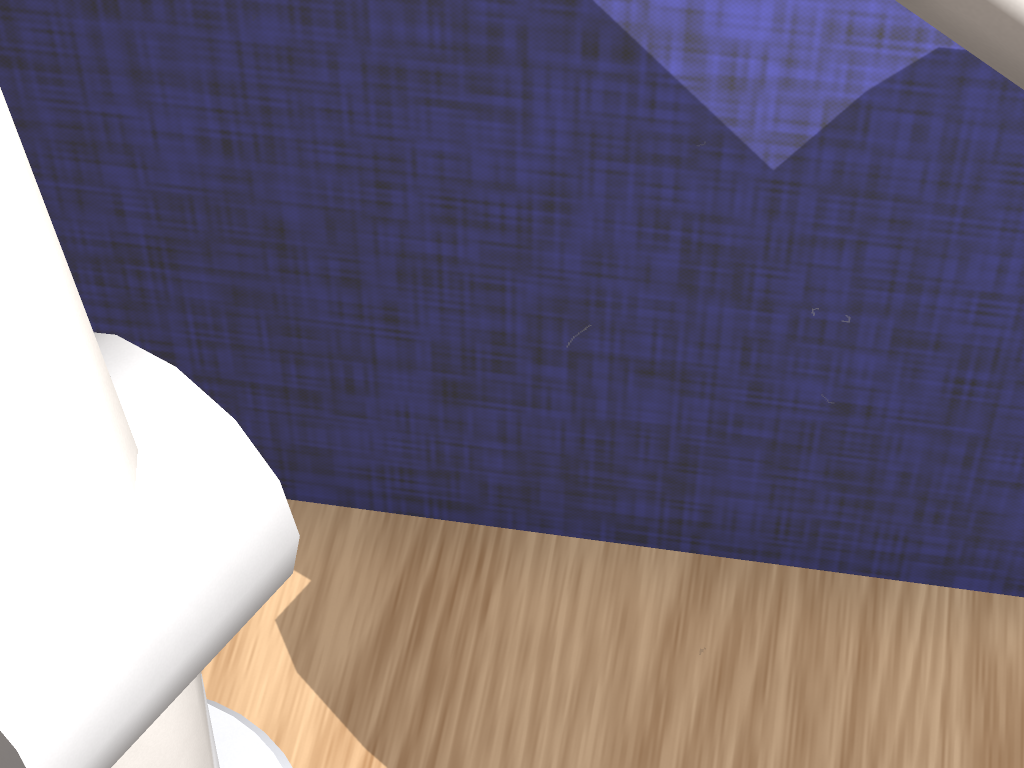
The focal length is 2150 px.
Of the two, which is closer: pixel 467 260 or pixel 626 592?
pixel 467 260

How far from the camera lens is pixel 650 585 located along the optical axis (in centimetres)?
87.4

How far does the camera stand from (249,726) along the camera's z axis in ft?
2.591

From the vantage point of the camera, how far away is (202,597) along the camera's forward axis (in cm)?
62.2

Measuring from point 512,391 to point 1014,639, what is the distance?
224 millimetres

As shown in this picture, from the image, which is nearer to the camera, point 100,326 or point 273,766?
point 273,766

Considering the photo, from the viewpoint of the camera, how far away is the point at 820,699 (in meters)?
0.837

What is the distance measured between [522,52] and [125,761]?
0.849 feet

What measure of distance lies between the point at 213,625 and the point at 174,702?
0.143ft

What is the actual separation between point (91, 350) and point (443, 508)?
32.6 centimetres

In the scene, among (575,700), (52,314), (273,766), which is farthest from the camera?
(575,700)

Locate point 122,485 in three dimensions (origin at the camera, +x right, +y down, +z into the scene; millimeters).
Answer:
(-108, 28, 599)

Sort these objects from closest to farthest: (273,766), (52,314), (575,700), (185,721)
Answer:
(52,314) < (185,721) < (273,766) < (575,700)

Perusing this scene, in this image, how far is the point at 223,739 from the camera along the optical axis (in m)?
0.785

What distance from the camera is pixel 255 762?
778 mm

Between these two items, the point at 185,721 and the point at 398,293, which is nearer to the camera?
the point at 185,721

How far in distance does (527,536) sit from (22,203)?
1.278ft

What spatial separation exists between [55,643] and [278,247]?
0.794 ft

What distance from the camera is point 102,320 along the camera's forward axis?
2.754ft

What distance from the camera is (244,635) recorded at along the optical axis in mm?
858

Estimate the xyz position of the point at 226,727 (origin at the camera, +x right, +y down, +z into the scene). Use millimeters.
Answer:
(-105, 126, 788)

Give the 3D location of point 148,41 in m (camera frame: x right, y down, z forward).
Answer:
(-0.123, -0.116, 0.728)

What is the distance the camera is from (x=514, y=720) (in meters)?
0.831
